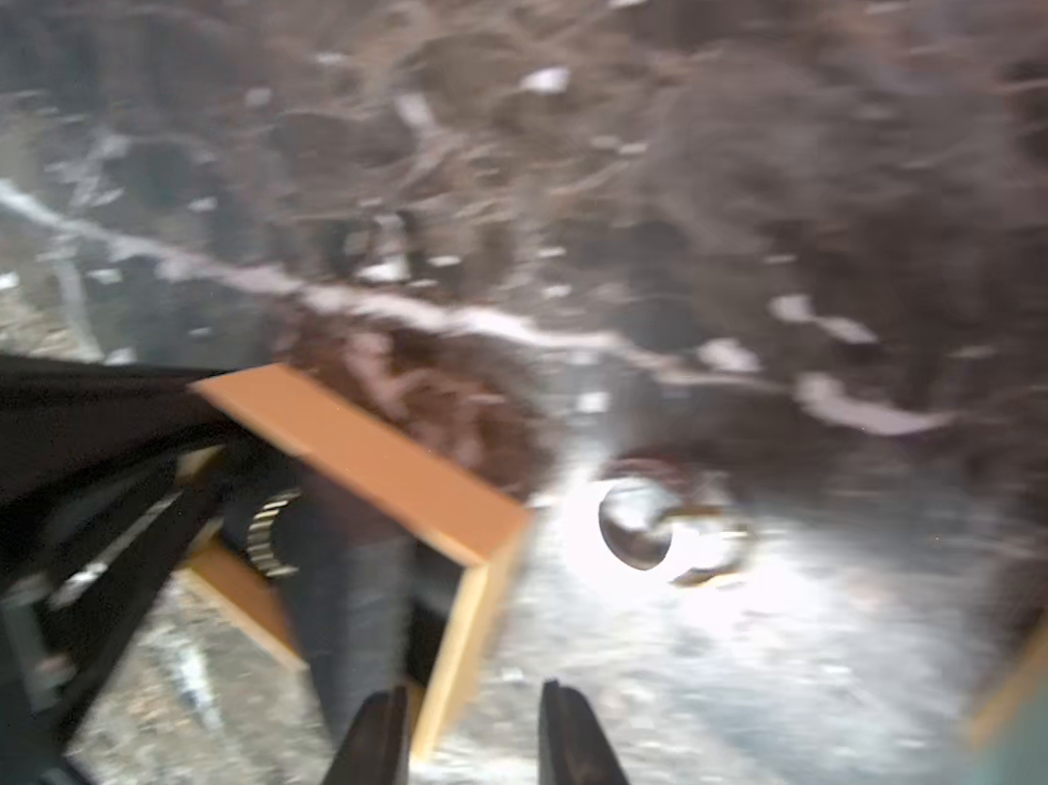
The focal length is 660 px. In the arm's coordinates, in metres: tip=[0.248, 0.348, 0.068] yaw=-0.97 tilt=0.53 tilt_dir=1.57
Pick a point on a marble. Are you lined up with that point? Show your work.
Marble: pixel (801, 119)
Spot straight below the gripper: (576, 559)
Offset right in the picture: about 0.036 m
Offset up in the picture: about 0.083 m
Picture right, in the arm's axes = (cos(yaw), sin(yaw)) = (cos(-0.97), sin(-0.97)) = (0.565, -0.825)
Picture up, in the arm's axes = (-sin(yaw), cos(yaw)) = (0.825, 0.565)
Move = offset right * picture right + offset up * picture up = 0.036 * (0.565, -0.825) + 0.083 * (0.825, 0.565) = (0.089, 0.017) m
Target = tip + move = (0.248, 0.348) + (0.089, 0.017) = (0.337, 0.365) m
Length of the move = sqrt(0.089^2 + 0.017^2) = 0.091 m
Lined up (within 0.02 m)? 0.091 >= 0.02, so no
